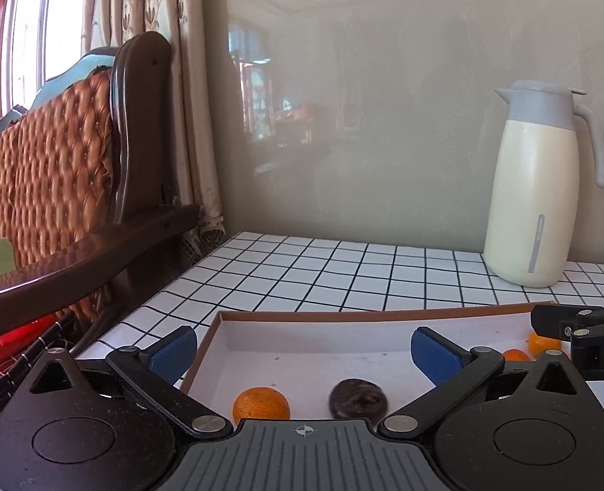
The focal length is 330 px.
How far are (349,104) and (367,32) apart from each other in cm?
13.5

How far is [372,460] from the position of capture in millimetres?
49

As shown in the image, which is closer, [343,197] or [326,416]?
[326,416]

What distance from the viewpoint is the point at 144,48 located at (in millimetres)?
451

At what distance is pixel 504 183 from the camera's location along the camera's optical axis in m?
0.369

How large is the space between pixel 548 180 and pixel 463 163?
0.575 feet

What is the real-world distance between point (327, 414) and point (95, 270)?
34.0 cm

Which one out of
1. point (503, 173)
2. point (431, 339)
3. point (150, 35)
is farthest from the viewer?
point (150, 35)

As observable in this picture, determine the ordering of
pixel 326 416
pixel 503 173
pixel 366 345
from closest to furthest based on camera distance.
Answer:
pixel 326 416
pixel 366 345
pixel 503 173

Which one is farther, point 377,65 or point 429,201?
point 429,201

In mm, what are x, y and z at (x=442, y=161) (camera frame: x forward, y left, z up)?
(494, -230, 138)

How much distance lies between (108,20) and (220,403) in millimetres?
764

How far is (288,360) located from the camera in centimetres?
28.8

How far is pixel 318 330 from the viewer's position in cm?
28.4

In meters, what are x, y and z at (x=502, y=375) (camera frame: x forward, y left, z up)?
(0.078, -0.059, -0.038)

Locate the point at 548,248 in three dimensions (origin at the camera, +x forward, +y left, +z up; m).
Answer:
(0.340, -0.321, -0.003)

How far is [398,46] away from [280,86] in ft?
0.717

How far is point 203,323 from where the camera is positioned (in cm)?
35.3

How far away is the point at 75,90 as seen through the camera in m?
0.484

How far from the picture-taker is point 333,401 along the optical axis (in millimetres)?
213

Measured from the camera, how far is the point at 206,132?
1.909ft

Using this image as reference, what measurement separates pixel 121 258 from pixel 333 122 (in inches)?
15.81

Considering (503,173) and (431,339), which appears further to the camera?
(503,173)
